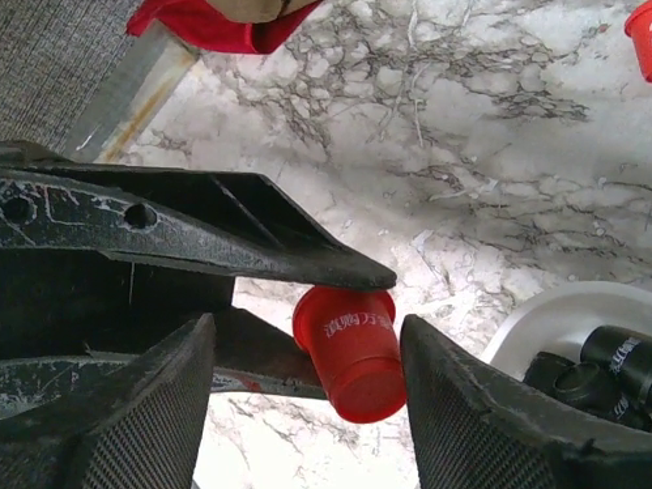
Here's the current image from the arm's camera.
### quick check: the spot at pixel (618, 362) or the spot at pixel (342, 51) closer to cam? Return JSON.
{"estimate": "spot at pixel (618, 362)"}

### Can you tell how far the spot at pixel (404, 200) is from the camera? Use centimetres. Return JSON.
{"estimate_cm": 39.4}

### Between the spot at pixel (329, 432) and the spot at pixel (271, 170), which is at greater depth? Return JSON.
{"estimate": "spot at pixel (271, 170)"}

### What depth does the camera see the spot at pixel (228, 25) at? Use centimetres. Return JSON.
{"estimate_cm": 58.1}

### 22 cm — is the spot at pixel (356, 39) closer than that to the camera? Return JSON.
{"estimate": false}

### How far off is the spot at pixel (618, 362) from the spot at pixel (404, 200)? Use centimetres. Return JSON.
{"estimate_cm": 18.9}

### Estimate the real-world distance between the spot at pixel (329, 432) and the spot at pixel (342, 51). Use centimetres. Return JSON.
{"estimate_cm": 34.0}

